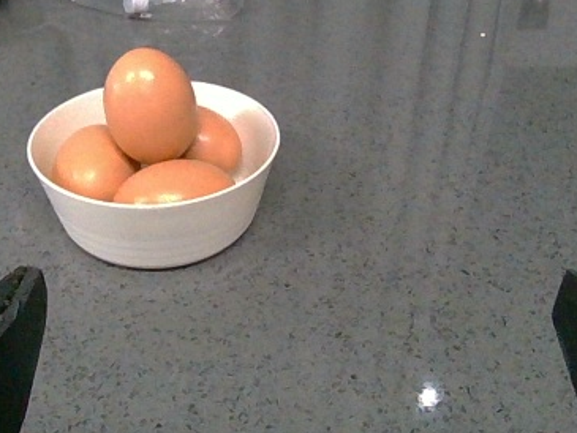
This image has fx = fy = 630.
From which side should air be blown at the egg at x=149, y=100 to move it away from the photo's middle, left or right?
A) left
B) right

B

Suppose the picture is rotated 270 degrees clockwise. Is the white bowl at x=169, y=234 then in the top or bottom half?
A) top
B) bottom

B

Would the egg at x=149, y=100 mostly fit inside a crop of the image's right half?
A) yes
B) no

B

